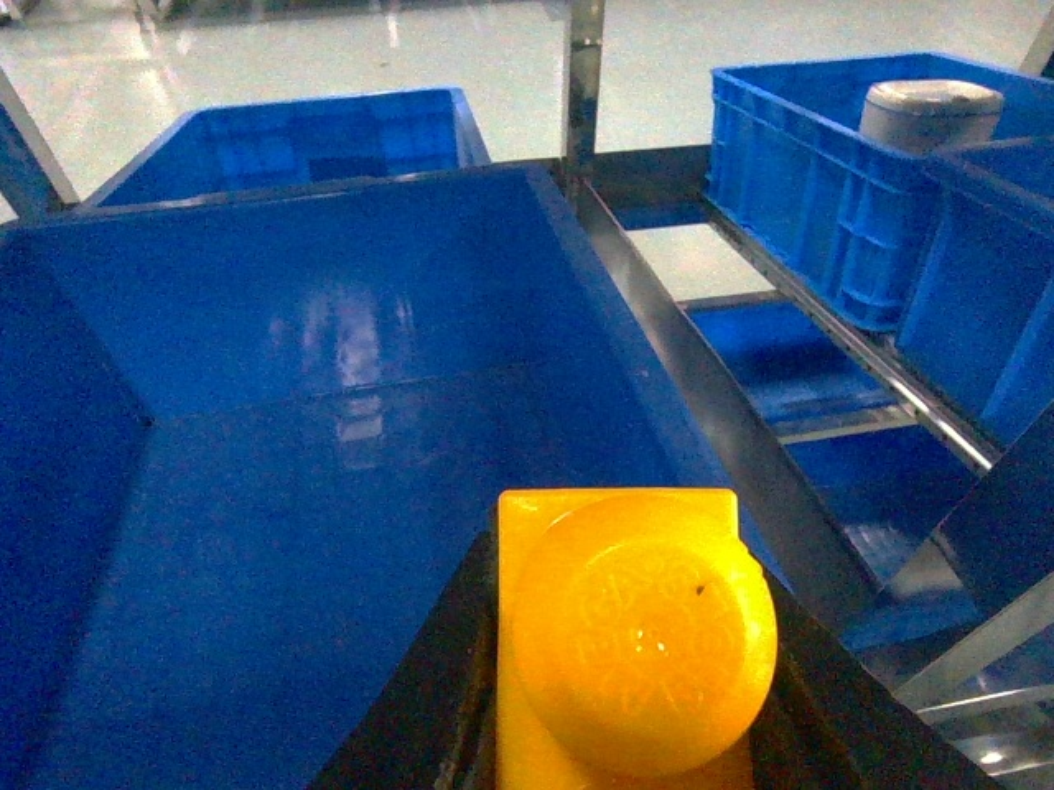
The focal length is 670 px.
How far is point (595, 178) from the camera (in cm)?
90.9
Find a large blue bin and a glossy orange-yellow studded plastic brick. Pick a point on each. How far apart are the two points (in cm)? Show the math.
Large blue bin: at (275, 404), depth ~ 53.7 cm
Glossy orange-yellow studded plastic brick: at (638, 618), depth ~ 6.5 cm
Difference in the image plane ~ 23.1 cm
Depth difference = 53.7 - 6.5 = 47.2 cm
Straight-line distance = sqrt(difference in the image plane**2 + depth difference**2) = sqrt(23.1**2 + 47.2**2) = 52.5 cm
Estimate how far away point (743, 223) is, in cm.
81.7
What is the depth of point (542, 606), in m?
0.069
